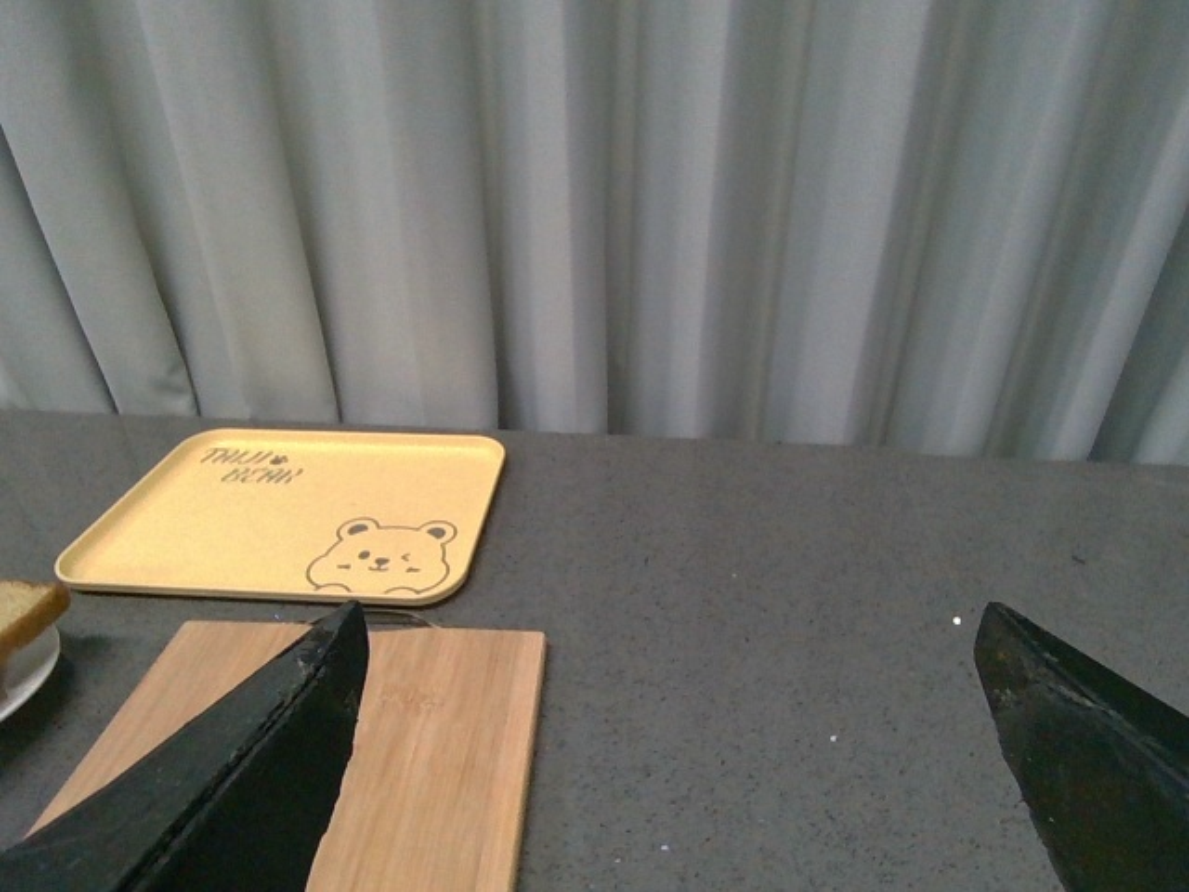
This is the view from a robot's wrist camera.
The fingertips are 27.8 centimeters off the table.
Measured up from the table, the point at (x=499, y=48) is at 33.9 centimeters.
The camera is 34.8 centimeters above the table.
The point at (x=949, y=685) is 0.0 centimeters above the table.
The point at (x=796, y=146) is 26.7 centimeters above the table.
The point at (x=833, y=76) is 32.0 centimeters above the table.
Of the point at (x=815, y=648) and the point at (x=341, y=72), the point at (x=815, y=648) is lower.
